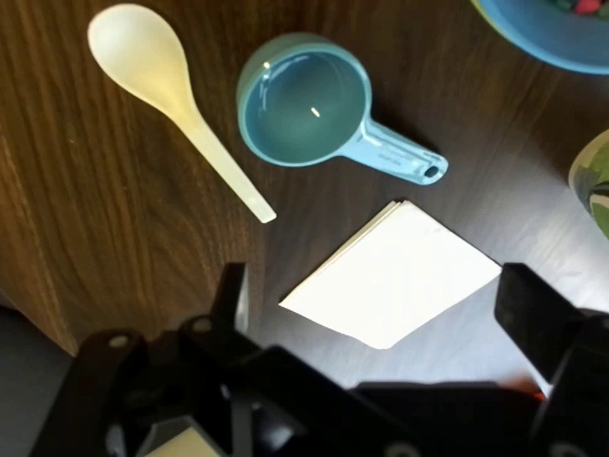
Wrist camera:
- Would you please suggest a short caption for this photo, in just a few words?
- Kitchen items on a dark wooden table
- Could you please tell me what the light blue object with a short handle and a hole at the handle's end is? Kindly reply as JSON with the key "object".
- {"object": "measuring cup"}
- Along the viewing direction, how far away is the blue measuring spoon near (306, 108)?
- 8.8 inches
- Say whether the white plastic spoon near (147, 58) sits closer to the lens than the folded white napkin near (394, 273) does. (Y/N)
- Y
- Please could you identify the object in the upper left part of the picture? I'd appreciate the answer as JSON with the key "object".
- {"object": "white spoon"}
